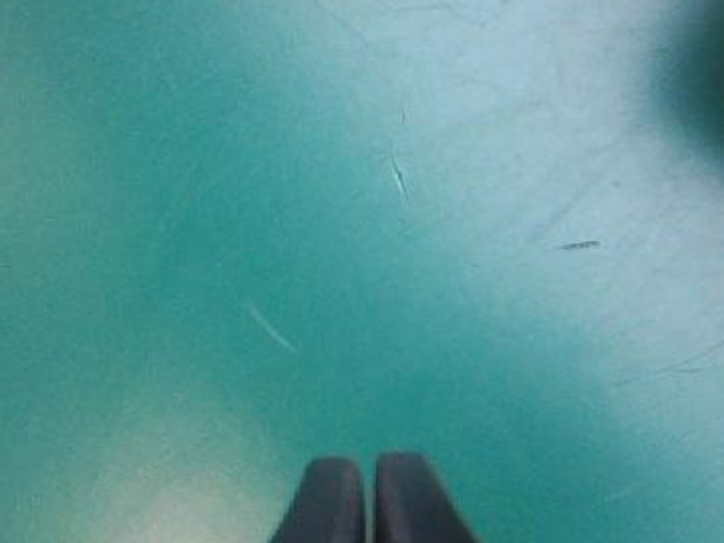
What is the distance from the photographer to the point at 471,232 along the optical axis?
0.263 m

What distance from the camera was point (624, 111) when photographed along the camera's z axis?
258mm

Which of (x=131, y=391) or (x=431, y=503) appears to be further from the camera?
(x=131, y=391)

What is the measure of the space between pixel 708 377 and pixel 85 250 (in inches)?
6.76

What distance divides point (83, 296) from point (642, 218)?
155mm

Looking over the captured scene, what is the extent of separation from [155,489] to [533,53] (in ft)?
0.513

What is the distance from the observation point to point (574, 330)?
0.256 meters

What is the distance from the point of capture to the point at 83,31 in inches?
11.38

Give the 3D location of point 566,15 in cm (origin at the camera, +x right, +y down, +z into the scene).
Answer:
(5.4, -6.8, 26.3)

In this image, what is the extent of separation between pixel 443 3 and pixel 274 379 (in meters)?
0.112

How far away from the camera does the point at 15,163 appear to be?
0.290m

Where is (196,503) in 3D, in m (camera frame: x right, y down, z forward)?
(-0.045, 0.063, 0.271)

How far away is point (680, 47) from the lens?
0.842ft

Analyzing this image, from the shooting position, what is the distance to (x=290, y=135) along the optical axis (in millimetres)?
274

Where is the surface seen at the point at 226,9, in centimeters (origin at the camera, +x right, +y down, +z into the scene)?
(-3.8, -7.4, 28.1)

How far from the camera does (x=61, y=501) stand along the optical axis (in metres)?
0.279

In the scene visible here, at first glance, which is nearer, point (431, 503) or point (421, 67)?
point (431, 503)

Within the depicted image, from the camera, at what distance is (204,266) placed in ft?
0.906

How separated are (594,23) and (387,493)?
0.623 feet

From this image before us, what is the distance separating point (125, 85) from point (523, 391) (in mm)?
141
